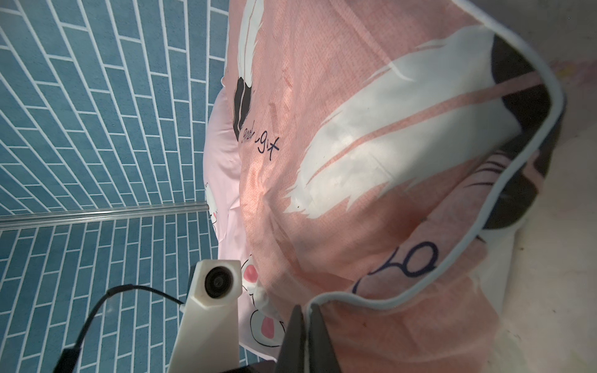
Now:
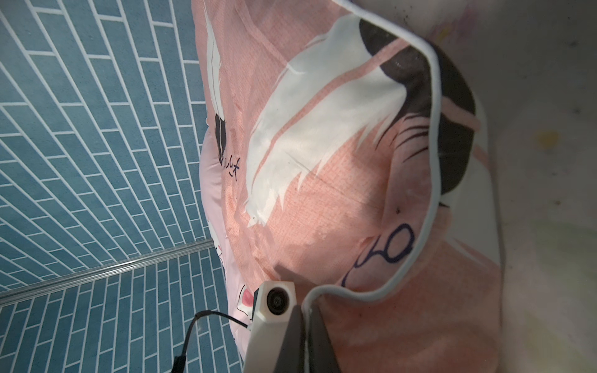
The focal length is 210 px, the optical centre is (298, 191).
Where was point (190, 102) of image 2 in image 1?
[209, 56]
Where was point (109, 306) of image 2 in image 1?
[86, 253]
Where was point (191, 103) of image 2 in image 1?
[209, 58]
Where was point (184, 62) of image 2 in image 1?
[210, 10]
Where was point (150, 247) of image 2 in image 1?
[136, 200]
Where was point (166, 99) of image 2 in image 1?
[183, 46]
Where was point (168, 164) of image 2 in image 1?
[171, 118]
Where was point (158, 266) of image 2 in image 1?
[143, 221]
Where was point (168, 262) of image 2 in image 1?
[154, 218]
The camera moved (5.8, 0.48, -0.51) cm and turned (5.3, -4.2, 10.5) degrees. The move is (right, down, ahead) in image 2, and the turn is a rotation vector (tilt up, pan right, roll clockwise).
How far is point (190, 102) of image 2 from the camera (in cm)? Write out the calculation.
Same point in image 1: (209, 56)
Lens distortion: small, but non-square pixels can throw off triangulation
Depth ≈ 54.8 cm
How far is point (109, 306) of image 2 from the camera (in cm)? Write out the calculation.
Same point in image 1: (86, 253)
Lens distortion: small, but non-square pixels can throw off triangulation
Depth ≈ 77.9 cm
